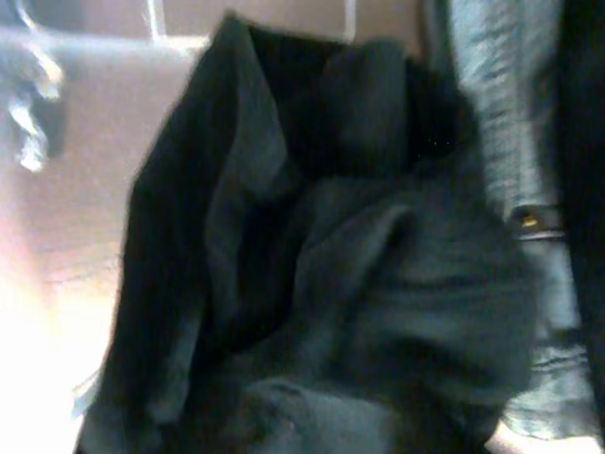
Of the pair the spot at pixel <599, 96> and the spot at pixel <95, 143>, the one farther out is the spot at pixel <95, 143>.
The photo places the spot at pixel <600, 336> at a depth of 0.113 metres.
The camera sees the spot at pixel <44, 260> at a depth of 0.199 metres.
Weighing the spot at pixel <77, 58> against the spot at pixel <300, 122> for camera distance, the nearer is the spot at pixel <300, 122>.
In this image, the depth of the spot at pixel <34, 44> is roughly 0.159 metres.
